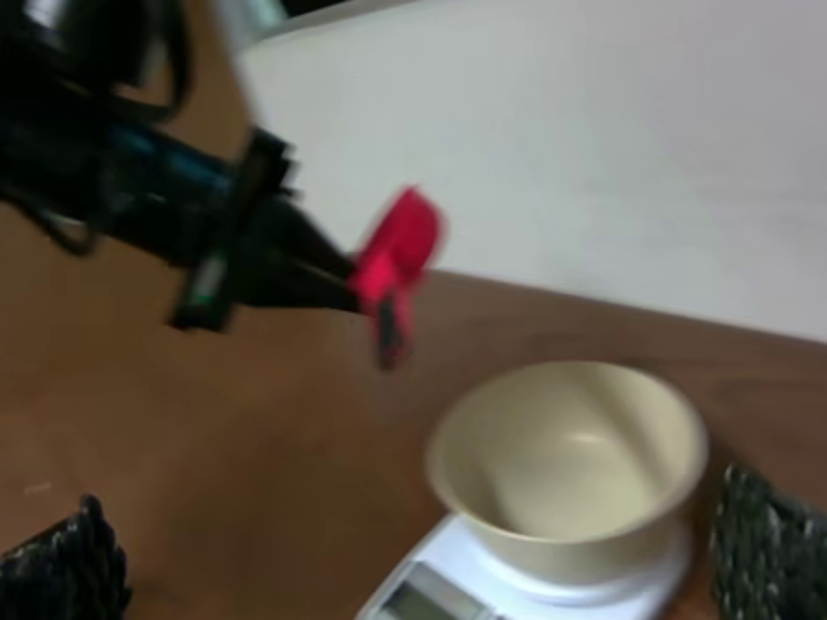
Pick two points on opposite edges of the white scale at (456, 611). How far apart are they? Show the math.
Physical span ≈ 19.7 cm
Edges: (378, 591), (674, 591)
Span in the image = 674 - 378 = 296 px
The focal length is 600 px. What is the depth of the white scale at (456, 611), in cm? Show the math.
Distance from the camera = focal length * physical span / span in the image = 600 * 19.7 / 296 = 39.9 cm
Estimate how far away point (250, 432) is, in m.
0.668
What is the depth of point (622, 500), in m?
0.407
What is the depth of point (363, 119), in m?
0.853
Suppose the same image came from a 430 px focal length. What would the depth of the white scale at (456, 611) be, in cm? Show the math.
Distance from the camera = focal length * physical span / span in the image = 430 * 19.7 / 296 = 28.6 cm
